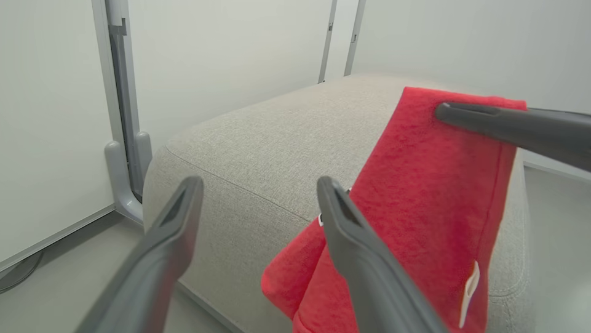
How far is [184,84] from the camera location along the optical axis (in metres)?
0.783

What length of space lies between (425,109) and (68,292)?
0.727 m

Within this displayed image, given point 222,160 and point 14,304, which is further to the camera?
point 14,304

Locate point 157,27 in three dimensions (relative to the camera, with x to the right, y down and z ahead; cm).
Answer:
(-31.4, -31.9, 65.3)

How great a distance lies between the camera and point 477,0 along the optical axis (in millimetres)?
1118

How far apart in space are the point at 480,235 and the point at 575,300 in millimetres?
830

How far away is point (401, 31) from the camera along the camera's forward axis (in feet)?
4.237

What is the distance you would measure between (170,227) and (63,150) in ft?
2.118

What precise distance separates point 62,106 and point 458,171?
65.5cm

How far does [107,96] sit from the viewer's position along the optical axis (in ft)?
1.991

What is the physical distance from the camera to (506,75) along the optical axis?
116.4 cm

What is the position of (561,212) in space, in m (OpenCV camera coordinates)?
(0.909, 0.156, 1.070)

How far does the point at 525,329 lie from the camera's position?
0.293 m

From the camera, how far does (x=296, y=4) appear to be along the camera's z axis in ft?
3.659

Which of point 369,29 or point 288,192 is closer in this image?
point 288,192

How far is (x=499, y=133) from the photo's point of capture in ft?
0.521

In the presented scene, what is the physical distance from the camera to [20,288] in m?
0.554

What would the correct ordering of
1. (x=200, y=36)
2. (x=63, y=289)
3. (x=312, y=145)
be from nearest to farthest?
(x=312, y=145)
(x=63, y=289)
(x=200, y=36)

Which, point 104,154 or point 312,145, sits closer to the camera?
point 312,145

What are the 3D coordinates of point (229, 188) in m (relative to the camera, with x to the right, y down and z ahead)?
(-0.088, 0.029, 0.393)

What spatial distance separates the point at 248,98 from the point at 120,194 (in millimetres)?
540

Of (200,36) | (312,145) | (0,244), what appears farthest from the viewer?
(200,36)

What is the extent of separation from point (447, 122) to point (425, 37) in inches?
50.00
